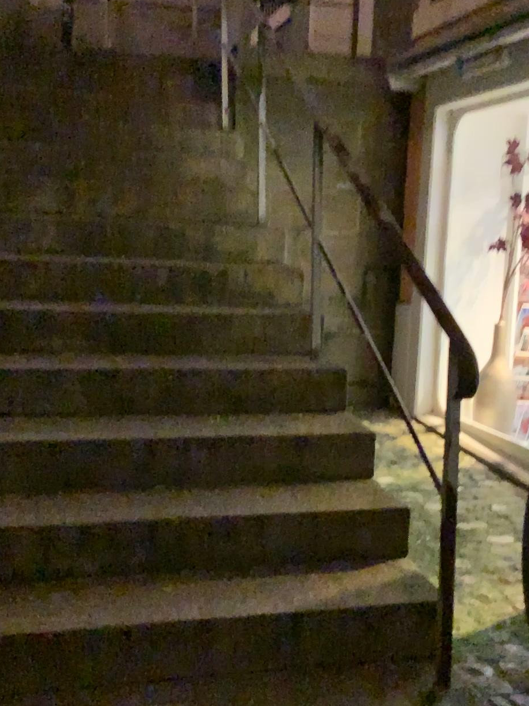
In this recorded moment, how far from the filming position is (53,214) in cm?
394

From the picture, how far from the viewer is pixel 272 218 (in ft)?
13.7

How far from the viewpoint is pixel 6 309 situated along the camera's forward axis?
136 inches

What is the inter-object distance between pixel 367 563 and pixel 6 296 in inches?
68.6

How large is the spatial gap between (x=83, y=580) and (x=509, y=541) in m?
1.80

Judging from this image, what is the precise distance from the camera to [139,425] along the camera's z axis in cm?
304

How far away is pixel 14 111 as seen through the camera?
4.82 m

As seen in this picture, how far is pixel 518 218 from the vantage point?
15.2 ft

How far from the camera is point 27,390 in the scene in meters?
3.08

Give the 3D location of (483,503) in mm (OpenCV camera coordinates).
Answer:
(948, 649, 3941)

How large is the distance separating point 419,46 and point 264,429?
8.92 ft

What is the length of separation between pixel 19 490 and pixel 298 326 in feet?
4.54

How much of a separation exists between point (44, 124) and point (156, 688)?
10.8ft

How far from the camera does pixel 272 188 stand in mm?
4363

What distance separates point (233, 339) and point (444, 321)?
140 centimetres

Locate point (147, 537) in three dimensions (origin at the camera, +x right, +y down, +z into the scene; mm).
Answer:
(-338, 535, 2650)

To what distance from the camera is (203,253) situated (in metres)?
3.91

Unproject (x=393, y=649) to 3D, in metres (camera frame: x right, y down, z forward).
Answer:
(0.35, 0.81, 2.51)
